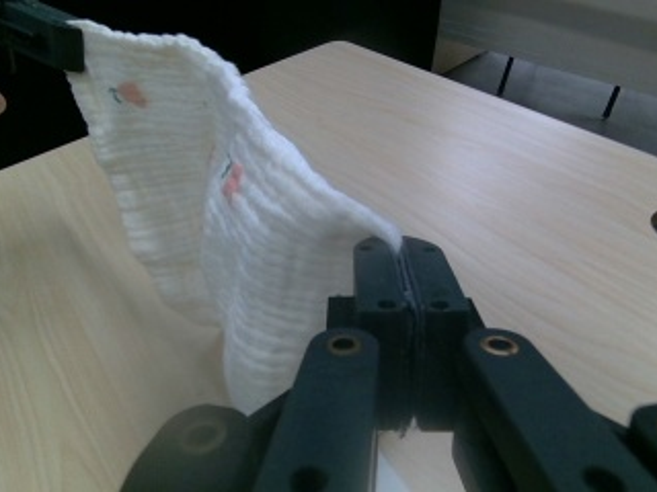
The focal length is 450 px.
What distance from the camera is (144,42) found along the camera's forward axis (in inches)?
7.93

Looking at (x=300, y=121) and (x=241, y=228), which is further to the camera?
(x=300, y=121)

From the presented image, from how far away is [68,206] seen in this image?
18.11 inches

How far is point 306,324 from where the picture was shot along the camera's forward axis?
15.2 cm

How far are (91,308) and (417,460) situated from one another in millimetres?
267

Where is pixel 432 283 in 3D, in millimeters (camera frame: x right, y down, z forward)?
(20, 7, 87)

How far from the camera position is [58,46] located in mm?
229

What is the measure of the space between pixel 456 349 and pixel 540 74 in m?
2.218

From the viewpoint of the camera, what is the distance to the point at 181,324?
13.08 inches

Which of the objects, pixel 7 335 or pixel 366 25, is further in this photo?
pixel 366 25

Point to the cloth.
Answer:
(218, 206)

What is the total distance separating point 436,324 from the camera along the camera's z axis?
77 millimetres

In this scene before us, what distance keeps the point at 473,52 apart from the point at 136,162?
219.1 cm

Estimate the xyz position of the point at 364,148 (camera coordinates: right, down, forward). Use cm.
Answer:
(3.9, -10.4, 47.4)

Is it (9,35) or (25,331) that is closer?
(9,35)

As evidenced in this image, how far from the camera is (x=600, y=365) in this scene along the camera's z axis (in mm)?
270

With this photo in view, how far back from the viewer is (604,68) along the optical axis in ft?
4.325

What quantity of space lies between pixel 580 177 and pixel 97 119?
39.1 cm
